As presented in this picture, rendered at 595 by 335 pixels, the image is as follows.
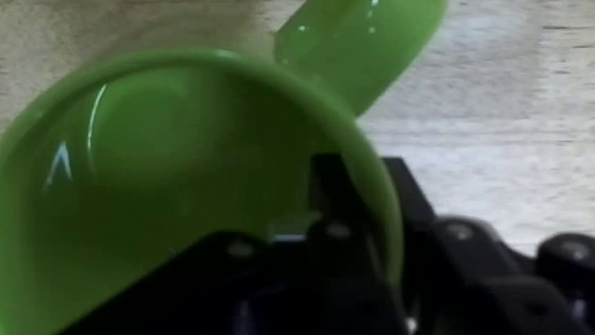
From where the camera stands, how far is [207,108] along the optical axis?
215 millimetres

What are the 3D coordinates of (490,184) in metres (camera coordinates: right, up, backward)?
(0.085, -0.007, -0.321)

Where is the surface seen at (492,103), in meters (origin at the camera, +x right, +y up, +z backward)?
(0.083, 0.028, -0.306)

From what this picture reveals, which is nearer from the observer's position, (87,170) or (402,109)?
(87,170)

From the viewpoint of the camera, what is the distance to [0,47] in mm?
282

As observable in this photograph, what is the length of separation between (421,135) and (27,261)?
0.190 meters

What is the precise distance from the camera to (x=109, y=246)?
20.7 centimetres

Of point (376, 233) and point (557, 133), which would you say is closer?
point (376, 233)

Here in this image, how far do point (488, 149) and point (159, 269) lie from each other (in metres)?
0.227

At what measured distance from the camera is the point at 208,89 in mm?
213

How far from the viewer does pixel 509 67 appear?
0.986 feet

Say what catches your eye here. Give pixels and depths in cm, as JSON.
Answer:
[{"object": "green mug", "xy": [166, 185], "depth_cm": 21.9}]

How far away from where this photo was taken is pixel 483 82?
0.302 meters

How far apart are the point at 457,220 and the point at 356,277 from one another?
0.033m

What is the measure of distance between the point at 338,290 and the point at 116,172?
0.127 meters

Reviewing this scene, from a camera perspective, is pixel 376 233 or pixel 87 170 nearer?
pixel 376 233

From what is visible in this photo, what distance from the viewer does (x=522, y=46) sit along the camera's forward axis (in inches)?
11.71

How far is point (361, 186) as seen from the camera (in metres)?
0.150
